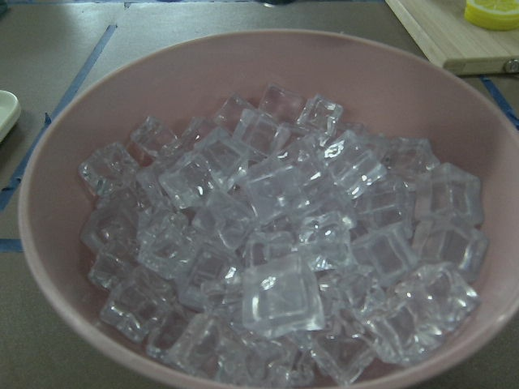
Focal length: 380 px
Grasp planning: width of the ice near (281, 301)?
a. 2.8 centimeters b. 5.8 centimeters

a

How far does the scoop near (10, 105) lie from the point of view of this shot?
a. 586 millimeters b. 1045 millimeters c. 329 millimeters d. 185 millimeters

c

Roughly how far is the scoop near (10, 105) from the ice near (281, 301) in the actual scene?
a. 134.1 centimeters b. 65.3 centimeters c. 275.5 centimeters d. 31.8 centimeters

d

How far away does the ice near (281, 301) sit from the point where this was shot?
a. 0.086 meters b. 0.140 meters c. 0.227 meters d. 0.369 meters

b

